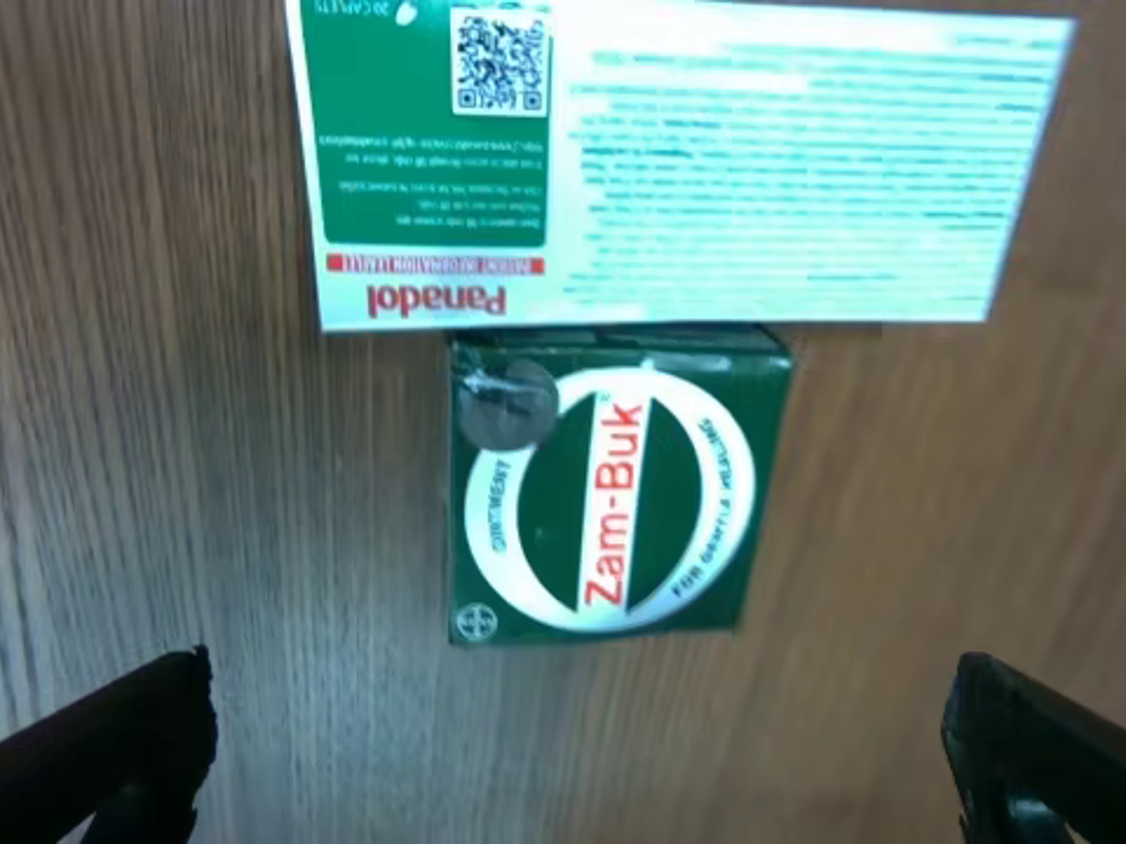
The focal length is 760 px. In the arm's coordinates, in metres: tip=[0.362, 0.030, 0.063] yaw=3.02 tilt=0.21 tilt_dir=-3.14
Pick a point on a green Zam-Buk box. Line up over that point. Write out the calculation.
Green Zam-Buk box: at (615, 420)
Spot straight below the gripper: (519, 491)
Gap right in the image ≈ 0.019 m
Gap up in the image ≈ 0.012 m
Image right, in the arm's axes = (cos(yaw), sin(yaw)) = (cos(3.02), sin(3.02)) = (-0.993, 0.121)
Image up, in the arm's axes = (-sin(yaw), cos(yaw)) = (-0.121, -0.993)
Move = gap right · image right + gap up · image up = 0.019 · (-0.993, 0.121) + 0.012 · (-0.121, -0.993) = (-0.020, -0.010) m
Goal = tip + move = (0.362, 0.030) + (-0.020, -0.010) = (0.342, 0.020) m
Distance to move = √((-0.020)² + (-0.010)²) = 0.022 m
Lined up before moving (within 0.02 m)? 0.022 ≥ 0.02, so no
